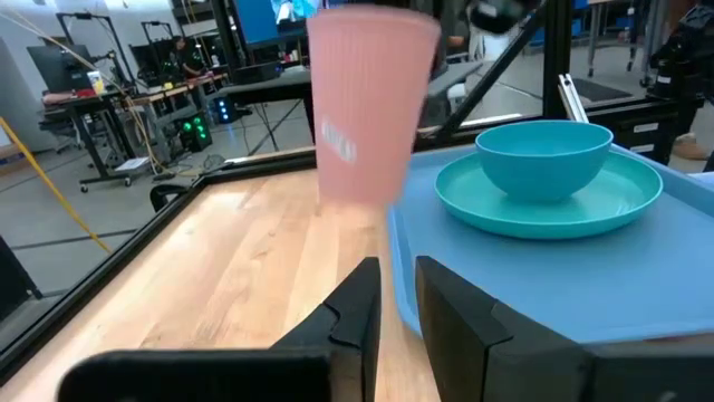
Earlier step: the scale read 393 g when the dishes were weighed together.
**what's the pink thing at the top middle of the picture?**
It's a pink cup.

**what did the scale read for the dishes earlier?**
393 g

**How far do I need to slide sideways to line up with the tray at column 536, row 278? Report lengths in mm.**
Right: 153 millimeters.

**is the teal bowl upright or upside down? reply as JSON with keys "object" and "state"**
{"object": "teal bowl", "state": "upright"}

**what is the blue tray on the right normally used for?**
It's normally used for holding and carrying dishes or food.

